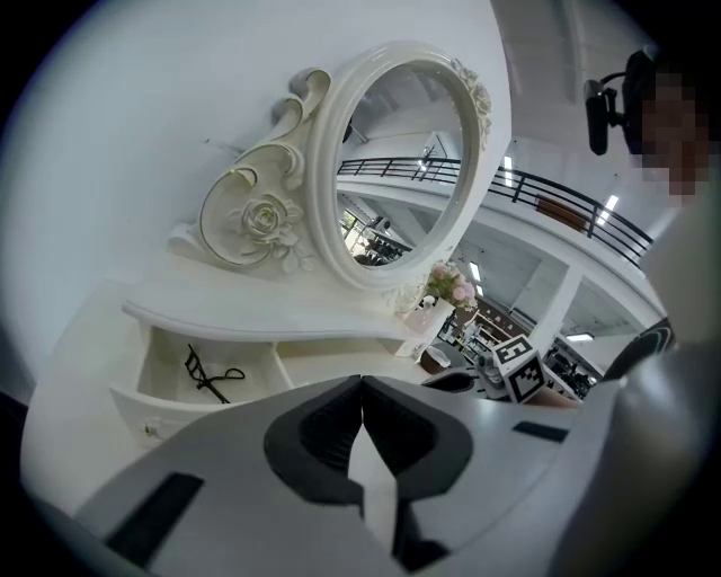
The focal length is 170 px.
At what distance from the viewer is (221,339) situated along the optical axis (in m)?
0.136

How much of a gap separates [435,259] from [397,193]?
151.27 inches

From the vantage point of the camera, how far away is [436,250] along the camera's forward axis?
1.757ft

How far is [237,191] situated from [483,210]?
3324mm

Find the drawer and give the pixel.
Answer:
(157, 393)

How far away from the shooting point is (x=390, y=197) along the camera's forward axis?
12.246 ft

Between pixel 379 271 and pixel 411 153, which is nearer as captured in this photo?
pixel 379 271

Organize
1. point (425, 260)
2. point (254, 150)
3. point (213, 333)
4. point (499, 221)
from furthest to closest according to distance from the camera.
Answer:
point (499, 221) → point (425, 260) → point (254, 150) → point (213, 333)

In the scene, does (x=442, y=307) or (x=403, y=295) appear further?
(x=442, y=307)

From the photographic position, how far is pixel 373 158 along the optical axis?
4.315 metres

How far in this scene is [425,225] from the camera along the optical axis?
3.752 meters

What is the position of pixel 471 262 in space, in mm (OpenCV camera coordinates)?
(2929, -743, 3961)

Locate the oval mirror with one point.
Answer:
(404,169)

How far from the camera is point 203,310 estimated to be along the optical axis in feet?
0.450

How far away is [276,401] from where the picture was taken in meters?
0.068

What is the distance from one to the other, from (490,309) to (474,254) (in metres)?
1.605

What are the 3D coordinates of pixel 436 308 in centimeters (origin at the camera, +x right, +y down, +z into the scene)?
(31.4, 7.3, 65.7)

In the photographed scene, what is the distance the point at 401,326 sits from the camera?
518mm

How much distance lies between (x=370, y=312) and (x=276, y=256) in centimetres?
28.6
